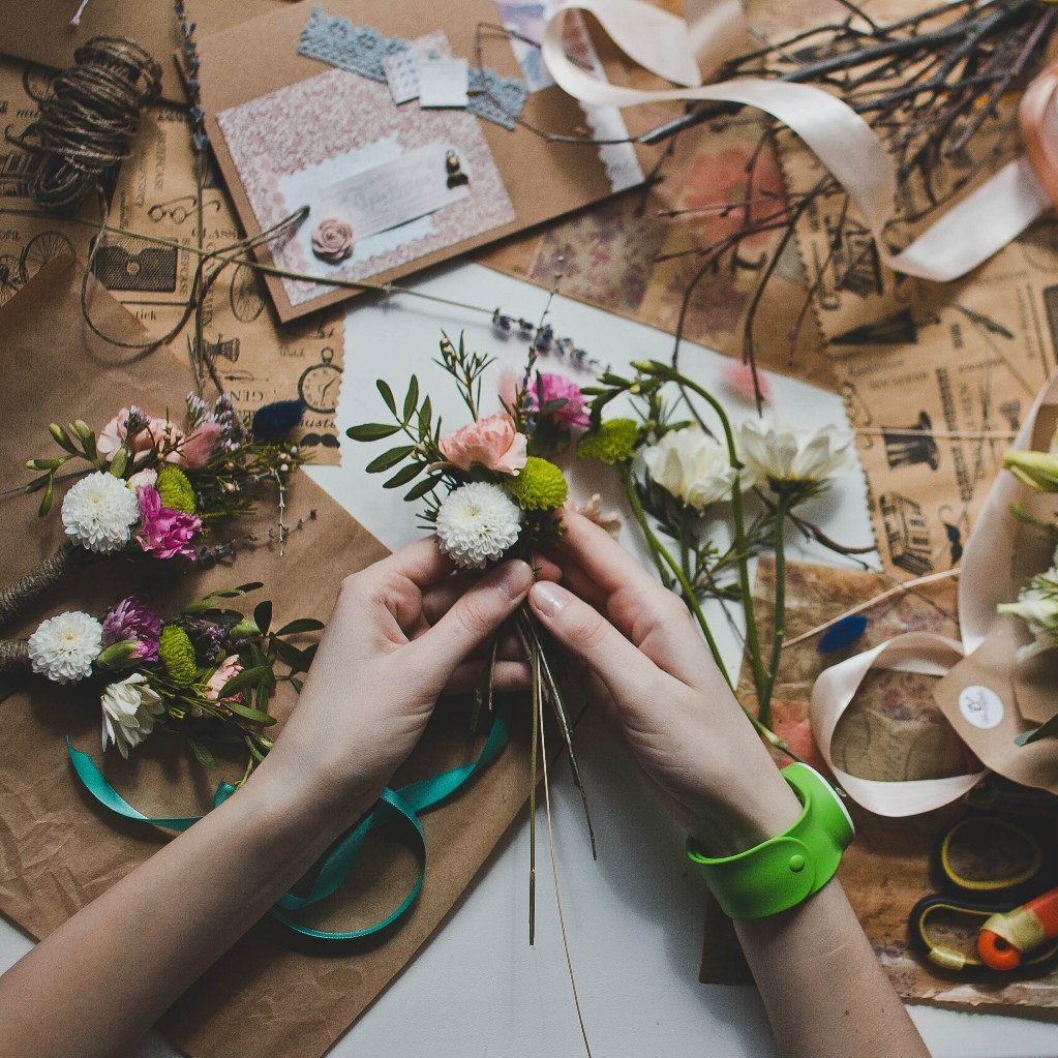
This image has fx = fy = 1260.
Find the true width of the small flower bouquet at x=154, y=486.
3 inches.
How long is the ball of twine at x=88, y=118 in actual size?
3 inches.
What distance separates the ball of twine at x=88, y=118 from the camera?
23 inches.
